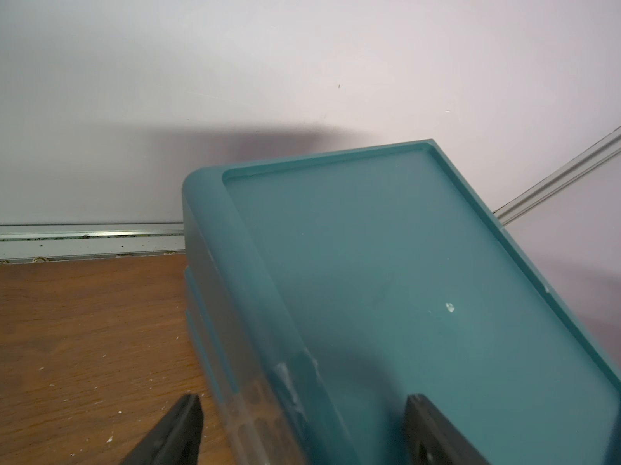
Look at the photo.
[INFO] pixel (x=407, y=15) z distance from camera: 210 millimetres
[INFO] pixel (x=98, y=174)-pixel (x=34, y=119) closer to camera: pixel (x=34, y=119)
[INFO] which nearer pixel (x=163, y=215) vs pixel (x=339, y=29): pixel (x=339, y=29)
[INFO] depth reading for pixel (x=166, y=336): 272 millimetres
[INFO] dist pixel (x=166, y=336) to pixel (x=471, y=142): 443 millimetres
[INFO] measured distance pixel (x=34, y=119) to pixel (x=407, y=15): 292 millimetres
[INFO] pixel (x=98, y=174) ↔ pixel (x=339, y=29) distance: 247 millimetres
